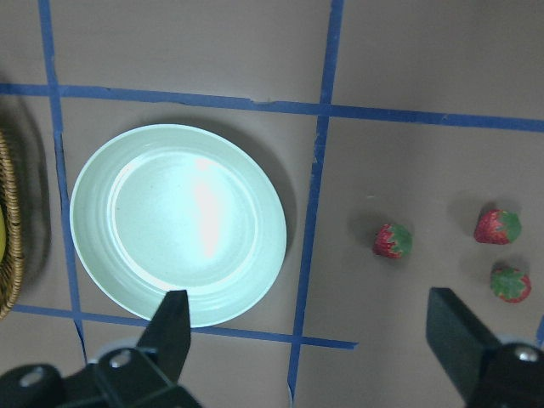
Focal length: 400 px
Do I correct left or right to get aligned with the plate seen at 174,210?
left

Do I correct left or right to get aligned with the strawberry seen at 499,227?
right

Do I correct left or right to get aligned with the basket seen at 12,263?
left

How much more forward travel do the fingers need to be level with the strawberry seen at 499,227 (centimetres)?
17.4

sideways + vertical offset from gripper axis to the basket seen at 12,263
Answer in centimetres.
left 27.2, then down 6.5

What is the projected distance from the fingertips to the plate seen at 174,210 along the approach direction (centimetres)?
20.9

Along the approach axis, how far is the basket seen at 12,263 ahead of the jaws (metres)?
0.206

